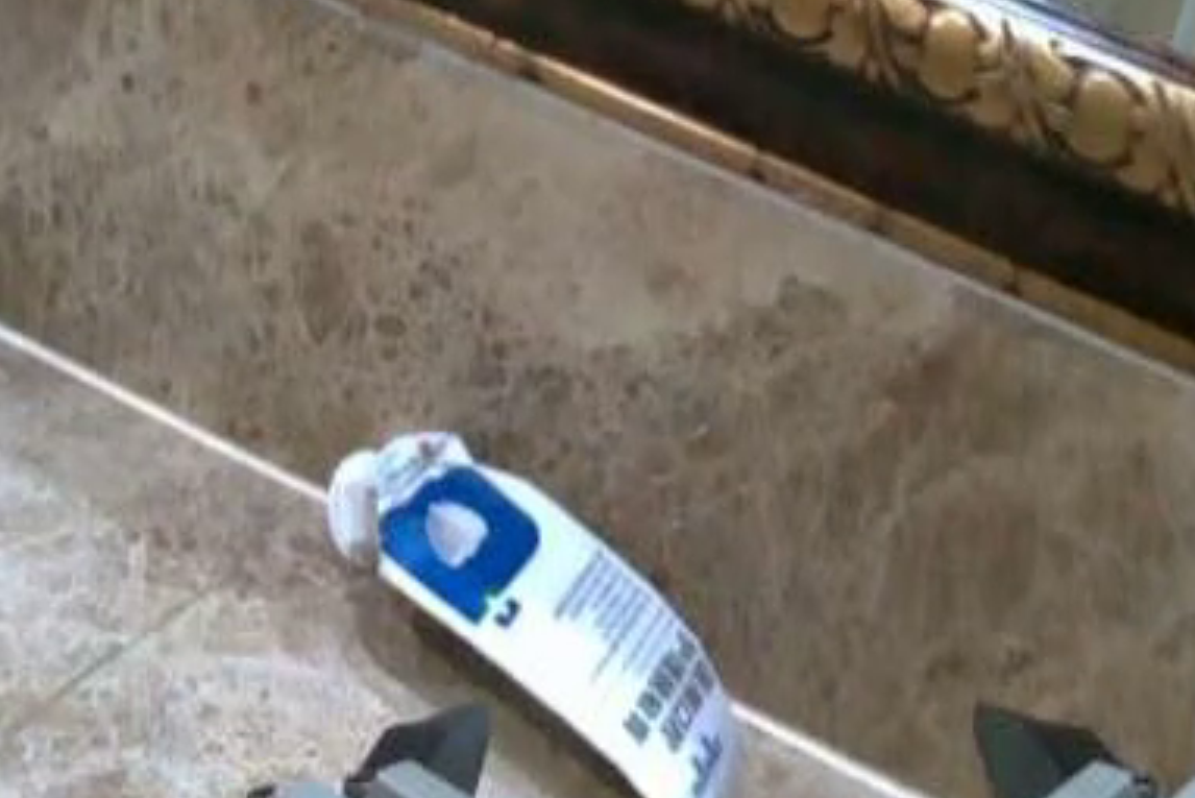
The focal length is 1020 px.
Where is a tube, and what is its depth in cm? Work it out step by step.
Position in the image: (523, 583)
Edge pixels: (509, 679), (618, 554)
Size in pixels = sqrt((618 - 509)^2 + (679 - 554)^2) = 166 px
Actual size ≈ 4.8 cm
Distance = focal length * actual size / size in pixels = 1020 * 4.8 / 166 = 29.5 cm
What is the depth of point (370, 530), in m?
0.307
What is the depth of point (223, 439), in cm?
35.3
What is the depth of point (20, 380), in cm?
34.6
